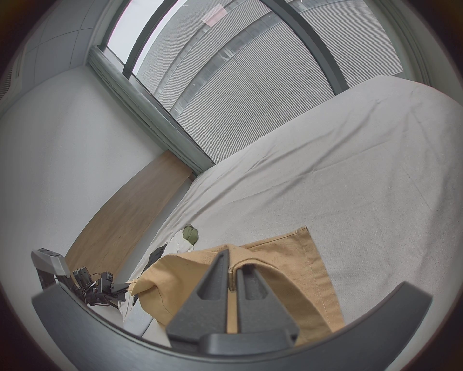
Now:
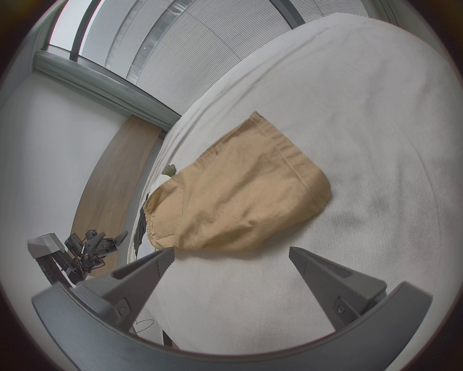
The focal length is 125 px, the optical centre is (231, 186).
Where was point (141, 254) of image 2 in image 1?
[141, 306]
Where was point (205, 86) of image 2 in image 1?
[243, 142]
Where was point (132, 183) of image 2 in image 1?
[150, 218]
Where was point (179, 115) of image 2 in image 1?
[213, 163]
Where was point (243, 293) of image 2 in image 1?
out of view
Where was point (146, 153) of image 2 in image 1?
[172, 192]
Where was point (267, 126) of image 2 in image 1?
[317, 263]
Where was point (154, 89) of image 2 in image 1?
[195, 132]
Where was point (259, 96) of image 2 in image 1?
[310, 200]
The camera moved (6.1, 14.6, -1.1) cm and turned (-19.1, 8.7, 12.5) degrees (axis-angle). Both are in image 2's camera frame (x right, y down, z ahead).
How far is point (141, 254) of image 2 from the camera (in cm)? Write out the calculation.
Match in image 1: (141, 306)
Lens distortion: too large to triangulate
Depth by eye: about 41.3 cm
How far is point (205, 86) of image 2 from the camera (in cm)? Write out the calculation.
Match in image 1: (243, 142)
Lens distortion: too large to triangulate
Depth by eye: about 92.5 cm
